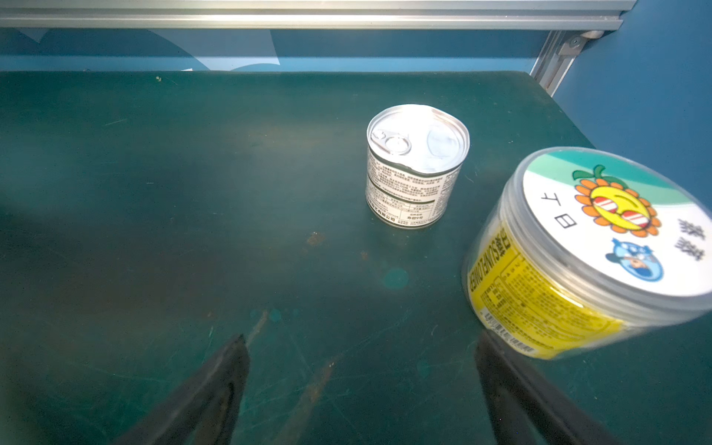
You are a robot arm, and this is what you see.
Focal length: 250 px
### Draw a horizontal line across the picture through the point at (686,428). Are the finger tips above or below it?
The finger tips appear above the point at (686,428) in the picture.

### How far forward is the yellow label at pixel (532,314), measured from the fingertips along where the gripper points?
0.037 meters more.

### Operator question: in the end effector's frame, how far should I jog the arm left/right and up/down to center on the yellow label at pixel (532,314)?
To line the gripper up with the yellow label at pixel (532,314) in its own frame, it should move 0.096 meters right and 0.022 meters down.

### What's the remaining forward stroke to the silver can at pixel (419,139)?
The silver can at pixel (419,139) is 0.133 meters ahead.

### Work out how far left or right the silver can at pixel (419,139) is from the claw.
Best guess: 0.047 meters right.

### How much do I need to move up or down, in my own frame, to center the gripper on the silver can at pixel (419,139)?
0.046 meters up relative to the gripper axis.

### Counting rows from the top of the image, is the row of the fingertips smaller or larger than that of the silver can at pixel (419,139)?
The row number is larger for the fingertips.

